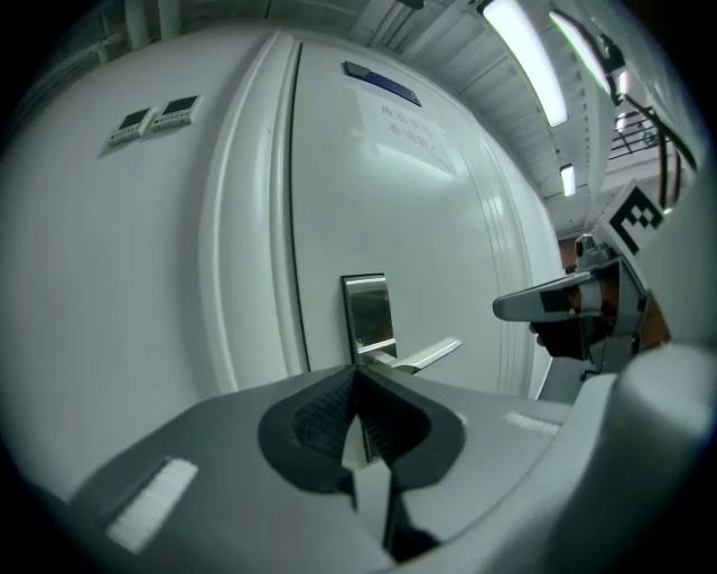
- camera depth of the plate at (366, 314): 23.0 cm
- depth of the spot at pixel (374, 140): 27.8 cm
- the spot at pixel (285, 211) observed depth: 20.3 cm
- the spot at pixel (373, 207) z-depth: 26.0 cm
